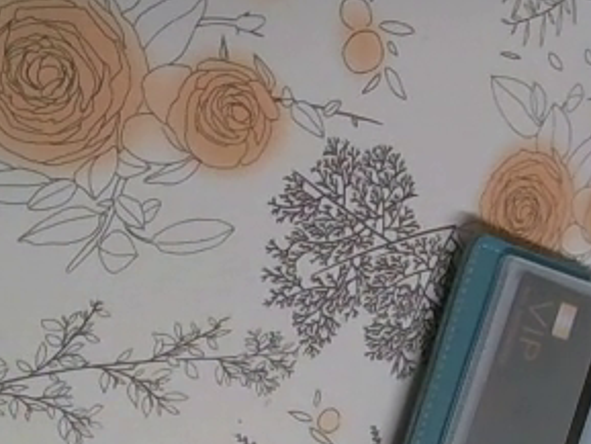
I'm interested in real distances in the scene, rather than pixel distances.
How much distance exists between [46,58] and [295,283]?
0.08 meters

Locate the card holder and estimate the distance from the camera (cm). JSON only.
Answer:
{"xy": [563, 408], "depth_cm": 25.4}

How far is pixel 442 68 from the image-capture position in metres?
0.23

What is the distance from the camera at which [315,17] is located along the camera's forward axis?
0.20m

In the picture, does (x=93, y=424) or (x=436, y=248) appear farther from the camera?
(x=436, y=248)

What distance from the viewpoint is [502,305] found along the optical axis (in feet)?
0.77

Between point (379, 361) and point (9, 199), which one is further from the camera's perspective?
point (379, 361)

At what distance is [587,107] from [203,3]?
5.29 inches

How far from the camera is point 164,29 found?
18.8 cm

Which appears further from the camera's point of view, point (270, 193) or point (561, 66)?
point (561, 66)

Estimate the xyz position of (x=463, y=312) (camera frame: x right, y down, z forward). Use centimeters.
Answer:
(4.9, 2.6, 23.0)

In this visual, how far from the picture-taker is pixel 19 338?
181mm

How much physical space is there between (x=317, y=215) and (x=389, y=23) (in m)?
0.06

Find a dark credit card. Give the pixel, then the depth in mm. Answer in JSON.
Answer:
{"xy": [522, 414], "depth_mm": 245}

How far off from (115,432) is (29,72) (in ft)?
0.28

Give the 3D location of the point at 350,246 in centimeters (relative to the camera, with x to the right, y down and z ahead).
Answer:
(1.5, 0.7, 22.0)

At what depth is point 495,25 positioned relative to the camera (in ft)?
0.77

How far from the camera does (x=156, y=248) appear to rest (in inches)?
7.62

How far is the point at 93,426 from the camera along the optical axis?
19.2 centimetres
